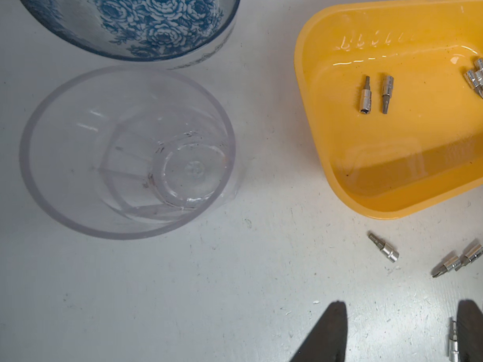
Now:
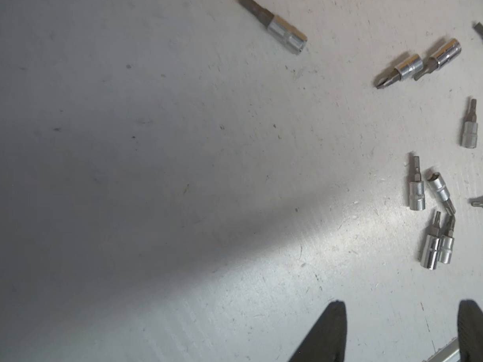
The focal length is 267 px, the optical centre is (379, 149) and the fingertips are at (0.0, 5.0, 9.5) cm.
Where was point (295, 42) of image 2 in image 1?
[394, 255]
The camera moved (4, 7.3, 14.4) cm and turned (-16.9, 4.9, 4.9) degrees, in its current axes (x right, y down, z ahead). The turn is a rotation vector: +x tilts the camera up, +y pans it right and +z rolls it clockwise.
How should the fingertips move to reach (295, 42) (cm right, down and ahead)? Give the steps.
Match in image 1: (394, 255)
Lens distortion: small, but non-square pixels can throw off triangulation
Estimated depth ≈ 14.6 cm
Right of the camera ≈ -4.6 cm
Down from the camera ≈ -5.5 cm
Offset = (right, down, depth) - fingertips = (-4.6, -5.5, 14.6) - (0.0, 5.0, 9.5) = (-4.6, -10.5, 5.1) cm
Between the fingers? no
